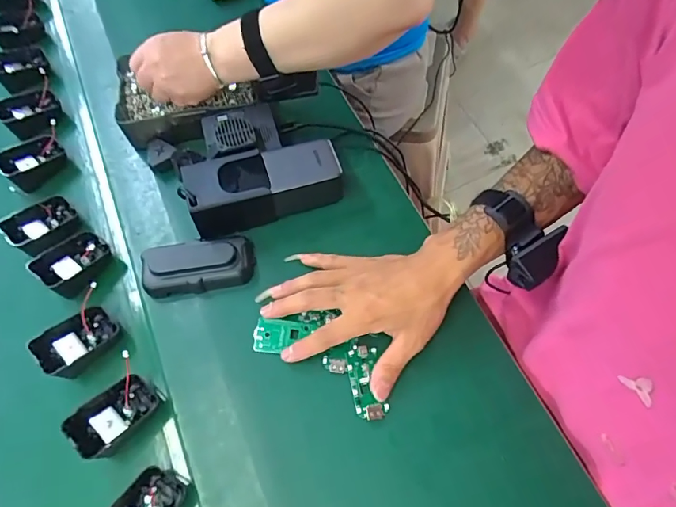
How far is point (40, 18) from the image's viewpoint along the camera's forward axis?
0.683 meters

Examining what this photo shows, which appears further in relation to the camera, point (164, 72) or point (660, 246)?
point (164, 72)

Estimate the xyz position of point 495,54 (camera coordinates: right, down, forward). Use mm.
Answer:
(565, -712, 1622)

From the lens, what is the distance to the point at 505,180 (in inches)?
17.10

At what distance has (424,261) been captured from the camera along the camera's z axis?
0.410m

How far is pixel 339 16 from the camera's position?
429 millimetres

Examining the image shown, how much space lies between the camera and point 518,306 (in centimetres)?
48.7

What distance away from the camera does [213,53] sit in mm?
488

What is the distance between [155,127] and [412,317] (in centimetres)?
35.7

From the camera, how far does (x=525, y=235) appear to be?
419mm

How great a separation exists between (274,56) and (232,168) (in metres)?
0.123

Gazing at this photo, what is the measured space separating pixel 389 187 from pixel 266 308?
200 mm

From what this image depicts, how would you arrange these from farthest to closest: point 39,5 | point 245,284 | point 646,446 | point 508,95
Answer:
point 508,95 > point 39,5 > point 245,284 > point 646,446

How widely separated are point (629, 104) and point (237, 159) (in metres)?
0.340

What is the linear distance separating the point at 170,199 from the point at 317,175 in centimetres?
19.3

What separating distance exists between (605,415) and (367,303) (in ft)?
0.651

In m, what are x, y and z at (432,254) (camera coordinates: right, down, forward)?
(0.086, 0.001, 0.411)

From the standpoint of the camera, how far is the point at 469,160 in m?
1.374

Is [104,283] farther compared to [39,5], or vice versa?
[39,5]

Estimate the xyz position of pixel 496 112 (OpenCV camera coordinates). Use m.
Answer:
(0.521, -0.464, 1.490)

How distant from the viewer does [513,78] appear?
160.7 centimetres

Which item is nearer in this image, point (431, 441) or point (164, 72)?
point (431, 441)

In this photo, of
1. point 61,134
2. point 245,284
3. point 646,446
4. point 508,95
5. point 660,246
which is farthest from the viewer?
point 508,95
